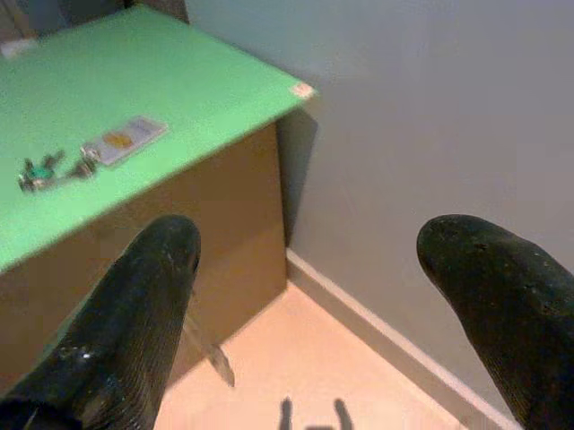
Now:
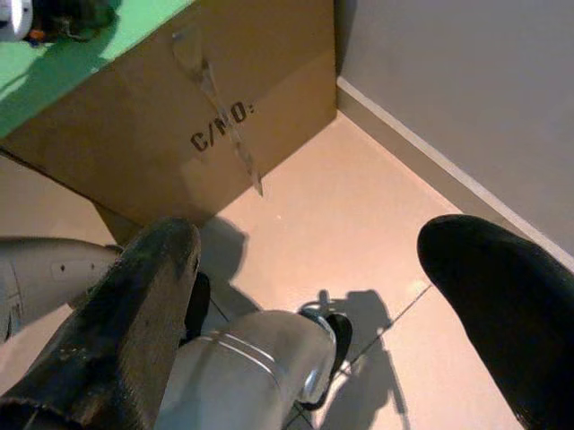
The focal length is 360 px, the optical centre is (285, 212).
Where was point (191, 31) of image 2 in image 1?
[123, 225]
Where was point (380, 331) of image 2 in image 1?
out of view
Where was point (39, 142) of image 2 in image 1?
out of view
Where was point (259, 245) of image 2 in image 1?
out of view
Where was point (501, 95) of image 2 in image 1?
hidden
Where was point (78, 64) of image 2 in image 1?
out of view
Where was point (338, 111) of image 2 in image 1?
[288, 281]
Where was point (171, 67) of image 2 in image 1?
[94, 261]
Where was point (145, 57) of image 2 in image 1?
[60, 254]
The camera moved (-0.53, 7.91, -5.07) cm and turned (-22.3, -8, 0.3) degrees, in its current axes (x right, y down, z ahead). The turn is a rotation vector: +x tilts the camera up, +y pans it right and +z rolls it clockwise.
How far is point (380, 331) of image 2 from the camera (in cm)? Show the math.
In image 1: out of view, so can't triangulate
Depth ≈ 69.8 cm
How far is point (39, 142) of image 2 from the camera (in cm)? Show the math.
In image 1: out of view, so can't triangulate
Depth ≈ 39.9 cm
